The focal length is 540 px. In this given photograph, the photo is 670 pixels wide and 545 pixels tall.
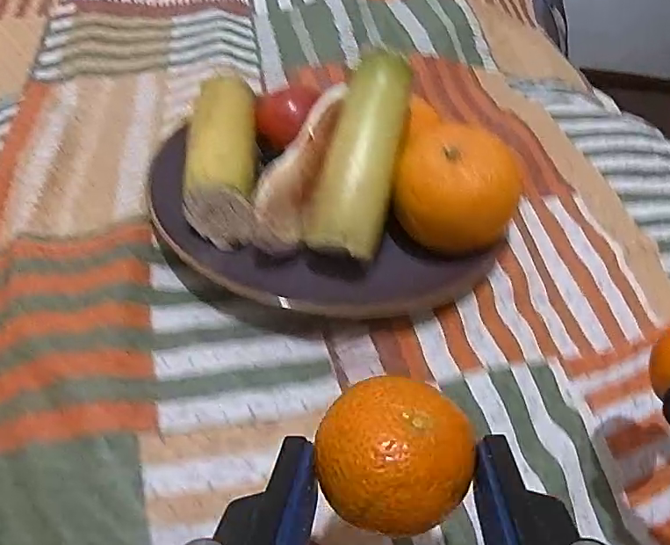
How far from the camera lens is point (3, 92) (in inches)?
14.05

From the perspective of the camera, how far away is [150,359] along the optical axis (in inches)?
8.58

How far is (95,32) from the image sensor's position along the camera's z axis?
16.23 inches

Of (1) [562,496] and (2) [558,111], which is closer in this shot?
(1) [562,496]

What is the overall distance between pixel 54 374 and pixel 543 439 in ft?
0.692

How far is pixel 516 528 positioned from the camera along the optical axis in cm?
7.9

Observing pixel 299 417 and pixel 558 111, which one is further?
pixel 558 111

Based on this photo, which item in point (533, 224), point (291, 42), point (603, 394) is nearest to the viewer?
point (603, 394)

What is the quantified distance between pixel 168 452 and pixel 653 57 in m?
2.205

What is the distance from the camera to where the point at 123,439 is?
0.191 m

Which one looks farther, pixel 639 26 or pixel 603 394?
pixel 639 26

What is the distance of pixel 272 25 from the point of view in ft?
1.541

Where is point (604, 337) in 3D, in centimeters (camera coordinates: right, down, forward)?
(14.3, 3.3, 26.0)

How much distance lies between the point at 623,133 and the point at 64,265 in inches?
16.49

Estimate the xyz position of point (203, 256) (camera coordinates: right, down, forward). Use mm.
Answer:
(-59, -8, 238)

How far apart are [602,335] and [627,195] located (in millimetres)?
135

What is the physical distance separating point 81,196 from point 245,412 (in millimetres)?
167

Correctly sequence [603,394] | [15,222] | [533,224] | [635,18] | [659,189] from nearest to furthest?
[603,394]
[15,222]
[533,224]
[659,189]
[635,18]

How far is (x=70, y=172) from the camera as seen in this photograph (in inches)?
11.88

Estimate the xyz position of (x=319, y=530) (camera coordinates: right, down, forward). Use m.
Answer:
(-0.007, 0.091, 0.176)

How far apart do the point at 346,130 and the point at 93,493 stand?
0.635 feet

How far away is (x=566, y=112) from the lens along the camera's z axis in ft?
1.334

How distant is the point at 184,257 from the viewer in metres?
0.233
